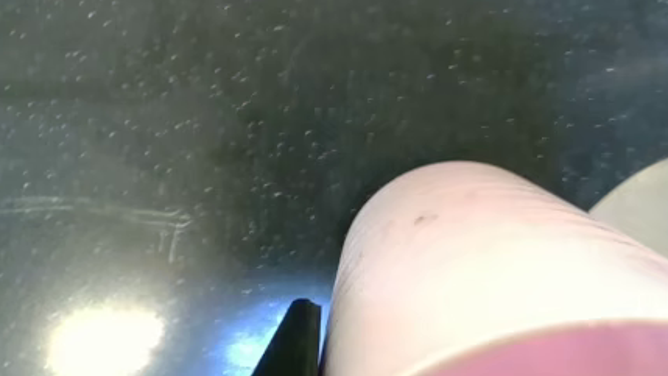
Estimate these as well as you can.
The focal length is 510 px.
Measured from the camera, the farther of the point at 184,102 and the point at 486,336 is the point at 184,102.
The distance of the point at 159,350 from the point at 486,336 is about 0.11m.
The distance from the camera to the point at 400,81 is 0.14m.
